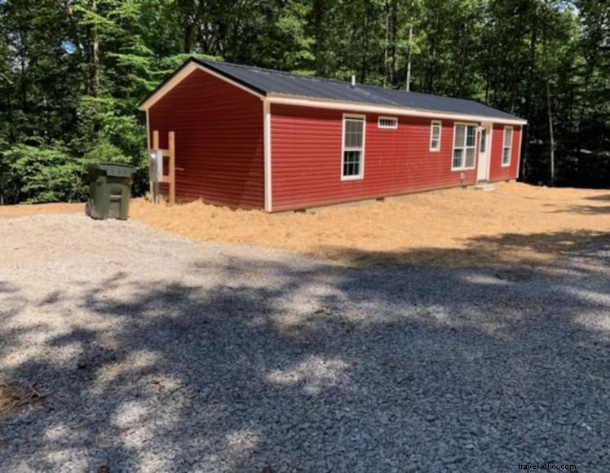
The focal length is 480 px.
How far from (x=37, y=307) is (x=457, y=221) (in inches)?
337

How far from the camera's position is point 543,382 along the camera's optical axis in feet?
9.84

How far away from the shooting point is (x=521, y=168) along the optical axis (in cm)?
2647

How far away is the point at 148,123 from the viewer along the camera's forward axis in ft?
41.9

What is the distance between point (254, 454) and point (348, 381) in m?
0.91

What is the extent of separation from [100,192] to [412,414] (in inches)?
308

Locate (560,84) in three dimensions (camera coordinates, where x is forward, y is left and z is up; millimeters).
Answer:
(25562, -13528, 8048)

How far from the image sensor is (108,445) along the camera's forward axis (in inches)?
93.4

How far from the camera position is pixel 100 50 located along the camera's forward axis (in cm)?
1825

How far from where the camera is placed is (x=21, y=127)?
18.1 meters

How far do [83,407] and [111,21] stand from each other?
1573 cm

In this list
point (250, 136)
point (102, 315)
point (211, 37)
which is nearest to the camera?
point (102, 315)

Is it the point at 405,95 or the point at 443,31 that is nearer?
the point at 405,95

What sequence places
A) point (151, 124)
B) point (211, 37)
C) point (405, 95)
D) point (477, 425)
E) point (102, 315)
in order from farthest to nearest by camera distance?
1. point (211, 37)
2. point (405, 95)
3. point (151, 124)
4. point (102, 315)
5. point (477, 425)

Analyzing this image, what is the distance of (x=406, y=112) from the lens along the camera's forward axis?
12.9 meters

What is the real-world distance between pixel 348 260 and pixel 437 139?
9507 mm

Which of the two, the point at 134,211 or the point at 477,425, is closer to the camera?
the point at 477,425

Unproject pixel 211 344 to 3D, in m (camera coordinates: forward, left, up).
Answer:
(3.61, 0.70, -0.81)

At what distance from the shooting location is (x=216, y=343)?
3.63 meters

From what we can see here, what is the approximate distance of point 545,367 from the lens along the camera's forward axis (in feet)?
10.6

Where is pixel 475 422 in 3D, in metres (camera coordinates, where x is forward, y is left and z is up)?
(2.56, -0.90, -0.99)

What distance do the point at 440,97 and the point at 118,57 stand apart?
1169cm

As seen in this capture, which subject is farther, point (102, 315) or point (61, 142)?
point (61, 142)
